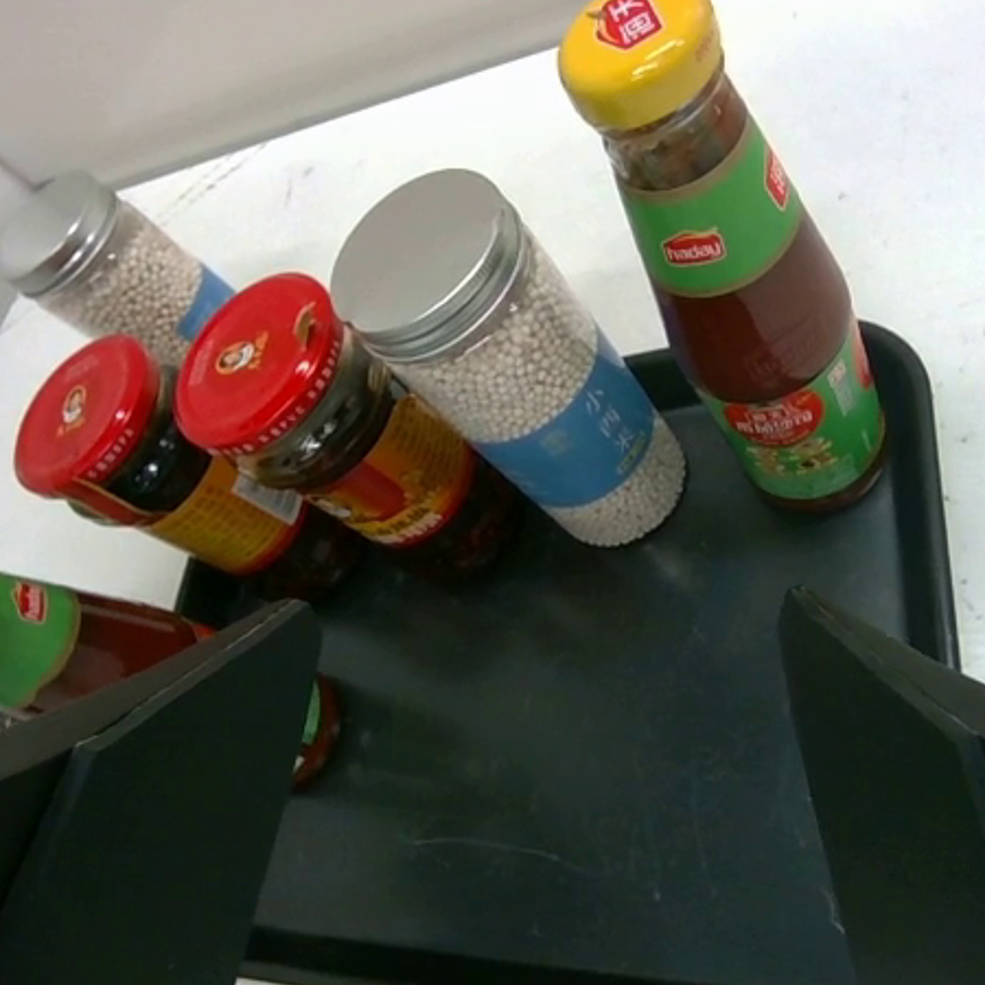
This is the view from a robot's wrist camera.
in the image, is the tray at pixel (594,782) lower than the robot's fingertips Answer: Yes
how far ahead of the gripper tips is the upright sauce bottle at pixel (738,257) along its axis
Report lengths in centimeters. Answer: 9.5 cm
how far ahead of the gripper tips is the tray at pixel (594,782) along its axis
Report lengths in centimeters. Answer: 4.1 cm
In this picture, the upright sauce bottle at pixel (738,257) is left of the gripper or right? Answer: Right
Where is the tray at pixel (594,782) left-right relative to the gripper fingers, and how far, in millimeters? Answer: Right 12 mm
